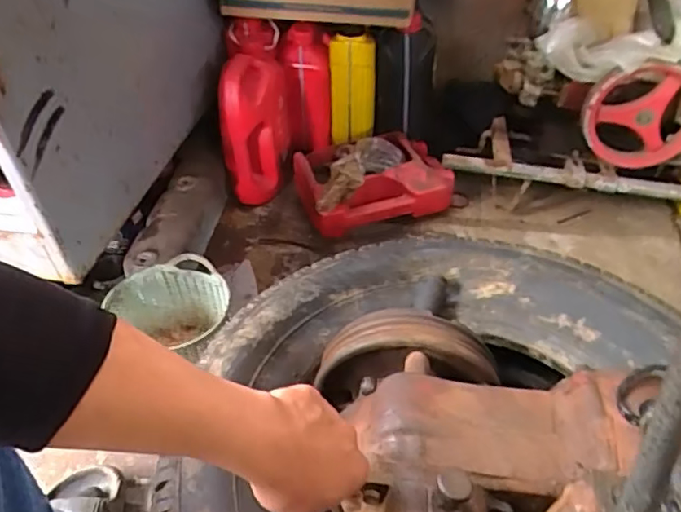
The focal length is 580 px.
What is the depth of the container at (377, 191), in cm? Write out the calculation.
Opposite edges: (301, 203), (452, 172)
Real span ≈ 30.4 cm
Apparent span = √((452 - 301)² + (203 - 172)²) = 154 px
Depth = focal length · real span / apparent span = 580 · 30.4 / 154 = 114.5 cm
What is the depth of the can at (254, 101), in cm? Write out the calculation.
Opposite edges: (246, 23), (260, 205)
Real span ≈ 36.1 cm
Apparent span = √((260 - 246)² + (205 - 23)²) = 183 px
Depth = focal length · real span / apparent span = 580 · 36.1 / 183 = 114.4 cm
